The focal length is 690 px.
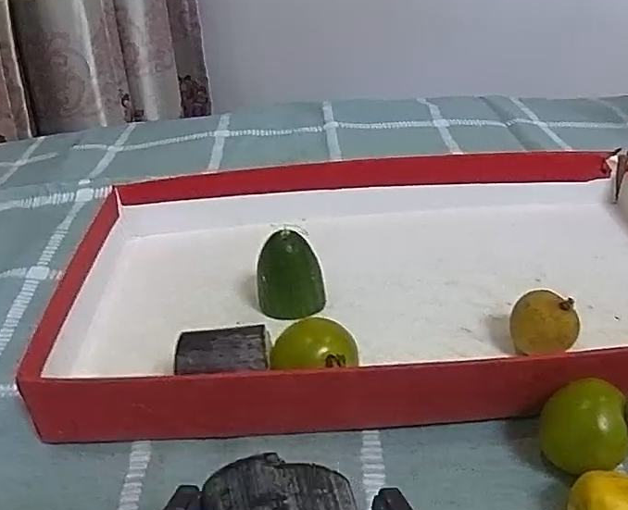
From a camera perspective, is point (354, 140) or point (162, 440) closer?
point (162, 440)

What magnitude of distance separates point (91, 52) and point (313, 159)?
1.728 feet

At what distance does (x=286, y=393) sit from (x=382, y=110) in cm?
40.5

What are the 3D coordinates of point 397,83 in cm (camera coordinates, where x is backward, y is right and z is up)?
(-126.9, 15.7, 32.3)

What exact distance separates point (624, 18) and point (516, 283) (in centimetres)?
101.2

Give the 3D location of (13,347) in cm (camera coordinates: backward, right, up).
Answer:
(-32.2, -15.0, -4.4)

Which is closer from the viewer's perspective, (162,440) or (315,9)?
(162,440)

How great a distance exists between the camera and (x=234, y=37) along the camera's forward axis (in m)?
1.296

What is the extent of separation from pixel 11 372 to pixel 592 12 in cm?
115.8

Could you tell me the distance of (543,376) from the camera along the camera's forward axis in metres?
0.242

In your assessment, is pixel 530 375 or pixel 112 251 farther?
pixel 112 251

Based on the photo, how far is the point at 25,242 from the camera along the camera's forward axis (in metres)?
0.424

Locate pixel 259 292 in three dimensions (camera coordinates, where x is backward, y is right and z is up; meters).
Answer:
(-0.321, -0.025, -0.017)

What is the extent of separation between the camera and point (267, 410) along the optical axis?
0.249m

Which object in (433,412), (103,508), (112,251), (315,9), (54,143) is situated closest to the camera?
(103,508)

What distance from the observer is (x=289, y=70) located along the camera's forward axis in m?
1.305

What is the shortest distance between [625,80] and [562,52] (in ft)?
0.432

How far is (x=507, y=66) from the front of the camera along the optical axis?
47.54 inches

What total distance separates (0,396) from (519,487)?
0.225 metres

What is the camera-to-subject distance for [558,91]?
120.5 centimetres

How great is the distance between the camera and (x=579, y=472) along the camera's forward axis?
0.222m

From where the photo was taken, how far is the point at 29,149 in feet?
1.949

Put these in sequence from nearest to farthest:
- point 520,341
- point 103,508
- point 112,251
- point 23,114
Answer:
1. point 103,508
2. point 520,341
3. point 112,251
4. point 23,114
